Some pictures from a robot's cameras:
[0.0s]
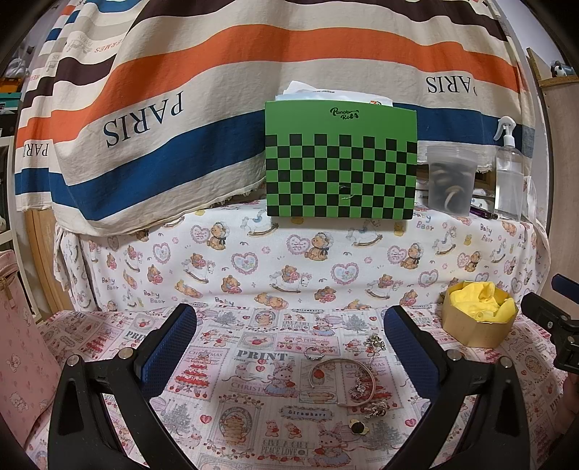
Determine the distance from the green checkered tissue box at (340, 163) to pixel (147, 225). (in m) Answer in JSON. {"result_m": 0.274}
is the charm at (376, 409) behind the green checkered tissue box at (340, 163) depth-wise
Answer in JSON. {"result": false}
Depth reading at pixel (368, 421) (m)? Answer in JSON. {"result_m": 0.132}
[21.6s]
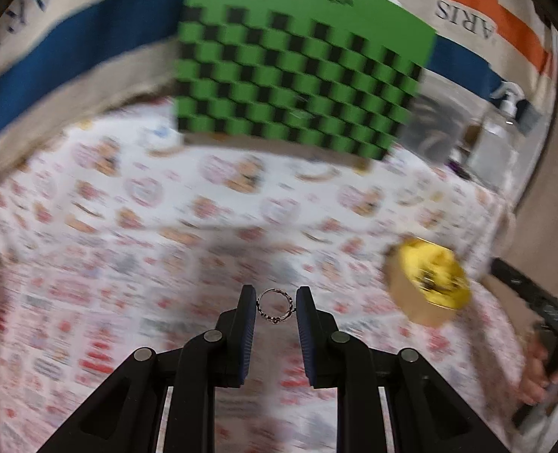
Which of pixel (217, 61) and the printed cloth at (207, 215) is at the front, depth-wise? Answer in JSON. {"result": "pixel (217, 61)"}
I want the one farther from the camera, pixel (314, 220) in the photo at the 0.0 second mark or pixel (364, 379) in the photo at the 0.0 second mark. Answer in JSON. {"result": "pixel (314, 220) in the photo at the 0.0 second mark"}
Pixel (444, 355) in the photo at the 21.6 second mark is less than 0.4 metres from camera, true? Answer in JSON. {"result": true}
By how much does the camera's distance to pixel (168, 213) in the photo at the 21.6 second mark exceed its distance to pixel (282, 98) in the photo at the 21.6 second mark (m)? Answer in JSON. {"result_m": 0.070}
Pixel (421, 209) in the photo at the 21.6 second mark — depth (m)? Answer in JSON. {"result_m": 0.263}
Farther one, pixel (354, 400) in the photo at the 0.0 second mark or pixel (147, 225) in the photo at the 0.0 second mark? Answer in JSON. {"result": "pixel (147, 225) in the photo at the 0.0 second mark"}
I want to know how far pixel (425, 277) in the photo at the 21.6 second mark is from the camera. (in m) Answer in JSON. {"result_m": 0.261}
